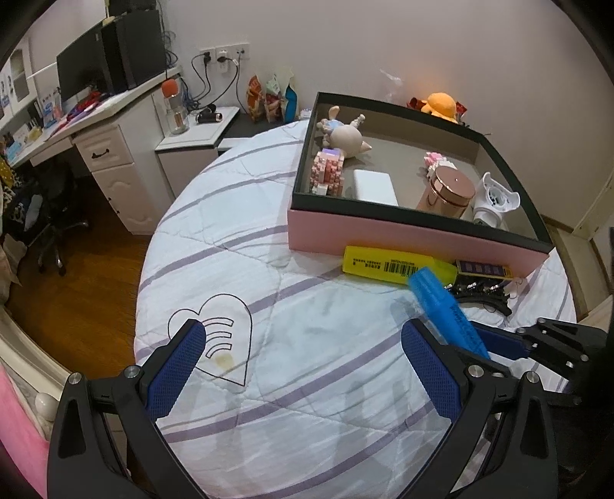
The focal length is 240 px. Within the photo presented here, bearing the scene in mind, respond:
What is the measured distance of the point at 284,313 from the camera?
16.4 centimetres

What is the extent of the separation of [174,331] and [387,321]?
0.520 feet

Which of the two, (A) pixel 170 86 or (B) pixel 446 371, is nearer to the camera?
(B) pixel 446 371

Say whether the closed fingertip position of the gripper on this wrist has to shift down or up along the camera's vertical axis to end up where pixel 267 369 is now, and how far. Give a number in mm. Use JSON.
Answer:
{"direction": "down", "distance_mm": 42}

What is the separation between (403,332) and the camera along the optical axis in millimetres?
106

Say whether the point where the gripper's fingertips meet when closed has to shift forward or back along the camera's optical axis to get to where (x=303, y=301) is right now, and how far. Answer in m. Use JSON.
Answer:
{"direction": "forward", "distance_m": 0.040}

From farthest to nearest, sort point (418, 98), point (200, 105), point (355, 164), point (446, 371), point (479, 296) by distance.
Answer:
point (200, 105) → point (418, 98) → point (355, 164) → point (479, 296) → point (446, 371)

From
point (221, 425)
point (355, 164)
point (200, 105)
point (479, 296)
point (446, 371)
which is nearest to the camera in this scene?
point (446, 371)

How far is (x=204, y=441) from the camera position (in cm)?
10.8

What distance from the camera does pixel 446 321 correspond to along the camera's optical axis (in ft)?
0.438

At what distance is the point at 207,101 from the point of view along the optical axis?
0.982 meters

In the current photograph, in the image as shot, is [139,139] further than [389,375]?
Yes

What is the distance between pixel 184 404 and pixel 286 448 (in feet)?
0.241

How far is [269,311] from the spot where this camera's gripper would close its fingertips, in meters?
0.041

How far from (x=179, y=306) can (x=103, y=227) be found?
1547 mm

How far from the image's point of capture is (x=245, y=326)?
0.514 feet

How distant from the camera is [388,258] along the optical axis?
0.578ft

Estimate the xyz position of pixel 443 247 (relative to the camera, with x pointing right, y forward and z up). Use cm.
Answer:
(11.7, 17.1, 0.4)

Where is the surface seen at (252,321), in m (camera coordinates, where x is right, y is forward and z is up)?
(-0.035, 0.159, -0.049)

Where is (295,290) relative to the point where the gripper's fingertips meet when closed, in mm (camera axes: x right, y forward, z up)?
(-4, 45, 7)

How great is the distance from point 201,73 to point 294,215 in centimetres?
120.0

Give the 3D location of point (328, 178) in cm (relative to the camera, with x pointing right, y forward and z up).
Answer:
(2.1, 18.1, 5.9)

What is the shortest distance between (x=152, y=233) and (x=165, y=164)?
389mm

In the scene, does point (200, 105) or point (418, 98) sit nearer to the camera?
point (418, 98)

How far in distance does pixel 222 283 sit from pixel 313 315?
0.240 ft

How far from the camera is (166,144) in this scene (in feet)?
2.726

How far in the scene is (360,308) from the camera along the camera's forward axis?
169 millimetres
